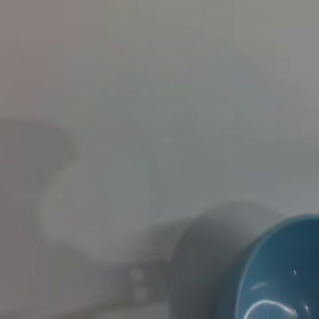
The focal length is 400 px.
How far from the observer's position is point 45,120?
32.0cm

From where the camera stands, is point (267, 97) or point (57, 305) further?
point (267, 97)

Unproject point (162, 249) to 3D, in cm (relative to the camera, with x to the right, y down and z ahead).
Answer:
(0.3, 7.0, 31.7)

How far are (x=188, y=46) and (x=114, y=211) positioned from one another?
0.182m

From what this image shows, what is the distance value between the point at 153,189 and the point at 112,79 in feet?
0.345

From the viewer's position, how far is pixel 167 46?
0.388 meters

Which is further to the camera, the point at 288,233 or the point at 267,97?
the point at 267,97

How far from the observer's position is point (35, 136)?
312 millimetres

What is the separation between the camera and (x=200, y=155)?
35.5 centimetres

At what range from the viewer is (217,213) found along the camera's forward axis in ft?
1.121

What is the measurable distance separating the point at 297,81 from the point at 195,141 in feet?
0.461

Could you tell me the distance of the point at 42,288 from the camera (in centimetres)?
27.9

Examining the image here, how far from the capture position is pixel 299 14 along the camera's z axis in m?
0.459

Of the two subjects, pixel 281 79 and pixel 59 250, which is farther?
pixel 281 79

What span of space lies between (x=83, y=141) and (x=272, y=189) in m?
0.172

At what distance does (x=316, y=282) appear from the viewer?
0.317m

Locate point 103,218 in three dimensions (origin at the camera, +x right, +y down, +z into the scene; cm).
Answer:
(-4.3, 4.6, 30.9)

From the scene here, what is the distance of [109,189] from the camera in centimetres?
31.8

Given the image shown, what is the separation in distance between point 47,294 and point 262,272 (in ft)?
0.525

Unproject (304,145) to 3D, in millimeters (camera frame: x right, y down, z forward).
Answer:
(138, -14, 394)

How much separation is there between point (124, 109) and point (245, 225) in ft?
0.469
